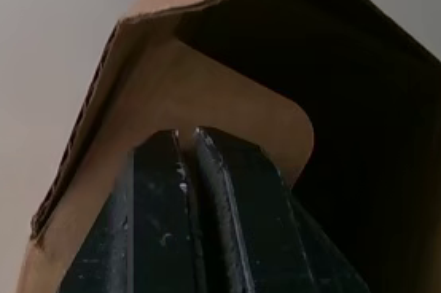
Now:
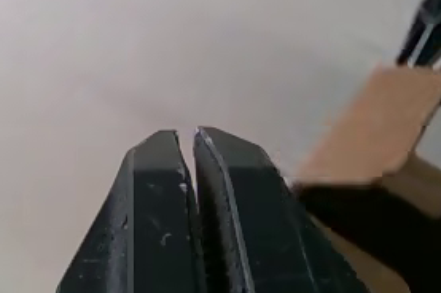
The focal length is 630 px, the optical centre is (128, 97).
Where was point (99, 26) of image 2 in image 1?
out of view
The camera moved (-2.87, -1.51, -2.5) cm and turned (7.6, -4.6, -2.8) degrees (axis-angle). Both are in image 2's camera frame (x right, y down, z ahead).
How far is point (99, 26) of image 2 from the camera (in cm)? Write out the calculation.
Same point in image 1: out of view, so can't triangulate
Estimated depth ≈ 29.9 cm
